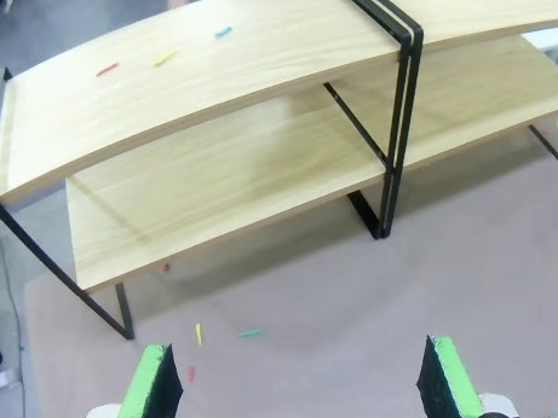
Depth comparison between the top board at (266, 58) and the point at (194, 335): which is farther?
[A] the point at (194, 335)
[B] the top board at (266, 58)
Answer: [A] the point at (194, 335)
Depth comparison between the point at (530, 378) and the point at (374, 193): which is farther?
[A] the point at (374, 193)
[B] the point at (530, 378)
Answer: [A] the point at (374, 193)
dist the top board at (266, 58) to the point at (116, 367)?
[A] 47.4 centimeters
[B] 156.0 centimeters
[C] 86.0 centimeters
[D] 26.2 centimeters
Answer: [A] 47.4 centimeters
